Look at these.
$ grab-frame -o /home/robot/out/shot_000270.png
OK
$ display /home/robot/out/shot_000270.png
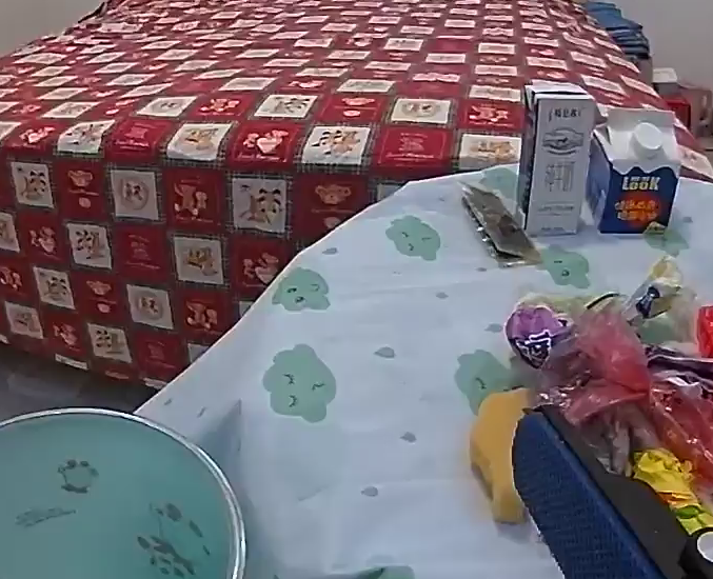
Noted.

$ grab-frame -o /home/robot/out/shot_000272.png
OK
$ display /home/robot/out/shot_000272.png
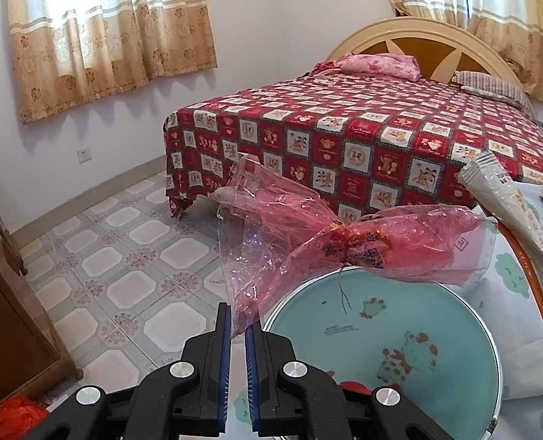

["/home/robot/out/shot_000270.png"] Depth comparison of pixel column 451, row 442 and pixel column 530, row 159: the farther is pixel column 530, row 159.
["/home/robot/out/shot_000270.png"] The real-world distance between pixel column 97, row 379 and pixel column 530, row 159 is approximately 107.5 centimetres.
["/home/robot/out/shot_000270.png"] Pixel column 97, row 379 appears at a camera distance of 130.4 centimetres.
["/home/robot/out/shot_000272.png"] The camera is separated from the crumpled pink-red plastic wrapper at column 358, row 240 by 12.2 centimetres.
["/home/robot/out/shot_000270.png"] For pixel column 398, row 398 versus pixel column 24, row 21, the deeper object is pixel column 24, row 21.
